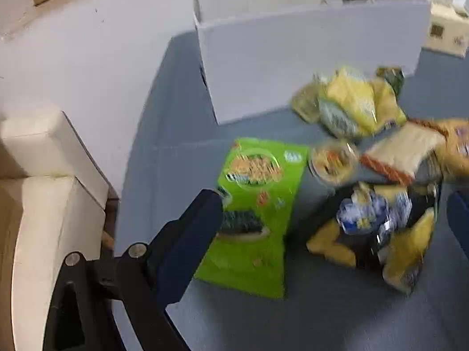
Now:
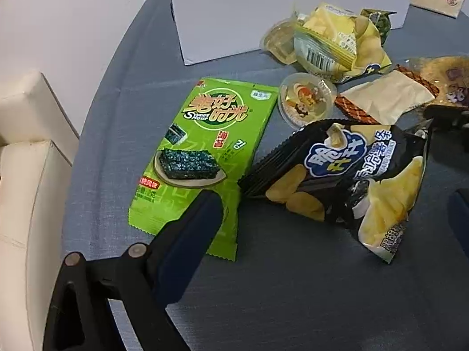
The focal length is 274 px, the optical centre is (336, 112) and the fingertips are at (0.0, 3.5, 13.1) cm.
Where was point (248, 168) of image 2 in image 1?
[289, 224]
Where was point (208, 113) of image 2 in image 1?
[247, 174]
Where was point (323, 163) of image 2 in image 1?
[354, 221]
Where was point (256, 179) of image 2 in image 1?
[297, 234]
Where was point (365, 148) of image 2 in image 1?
[387, 209]
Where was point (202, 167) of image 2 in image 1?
[249, 224]
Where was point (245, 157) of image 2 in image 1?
[286, 214]
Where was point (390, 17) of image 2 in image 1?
[403, 73]
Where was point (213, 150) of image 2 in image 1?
[257, 208]
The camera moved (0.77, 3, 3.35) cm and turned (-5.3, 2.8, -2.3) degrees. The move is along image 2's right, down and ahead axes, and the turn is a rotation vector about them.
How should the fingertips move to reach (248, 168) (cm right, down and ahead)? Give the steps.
In image 1: (289, 224)
Lens distortion: too large to triangulate
Depth ≈ 16.7 cm
Right of the camera ≈ -5.7 cm
Down from the camera ≈ 3.6 cm
From the fingertips = (right, down, depth) - fingertips = (-5.7, 3.6, 16.7) - (0.0, 3.5, 13.1) = (-5.7, 0.1, 3.6) cm
Between the fingers? no
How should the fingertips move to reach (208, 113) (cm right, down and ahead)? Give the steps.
In image 1: (247, 174)
Lens distortion: too large to triangulate
Depth ≈ 19.3 cm
Right of the camera ≈ -9.8 cm
Down from the camera ≈ 0.1 cm
From the fingertips = (right, down, depth) - fingertips = (-9.8, 0.1, 19.3) - (0.0, 3.5, 13.1) = (-9.8, -3.4, 6.2) cm
Between the fingers? no
